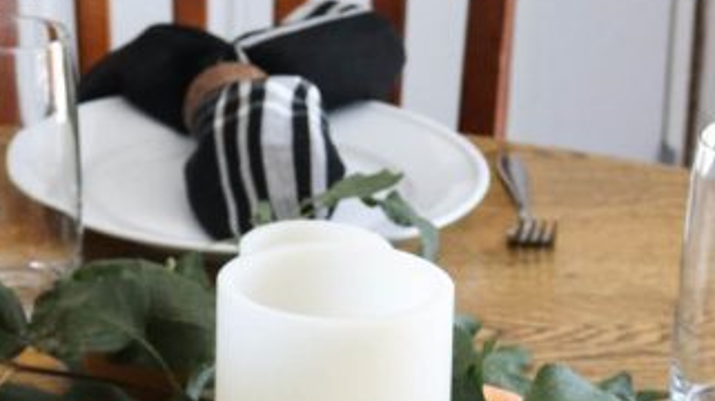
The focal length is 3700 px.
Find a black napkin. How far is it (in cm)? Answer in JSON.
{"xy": [257, 112], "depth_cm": 170.3}
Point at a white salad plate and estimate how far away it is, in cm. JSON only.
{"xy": [159, 161], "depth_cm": 182.5}
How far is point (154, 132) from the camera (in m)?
1.860
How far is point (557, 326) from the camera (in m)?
1.676
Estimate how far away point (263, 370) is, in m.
1.334
